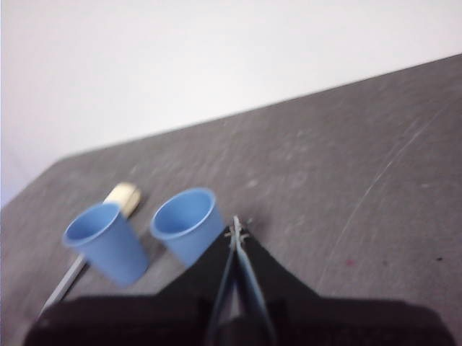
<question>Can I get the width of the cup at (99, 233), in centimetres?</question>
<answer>7.3 cm</answer>
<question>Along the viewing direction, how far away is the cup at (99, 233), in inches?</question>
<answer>16.4 in</answer>
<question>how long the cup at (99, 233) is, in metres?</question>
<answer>0.123 m</answer>
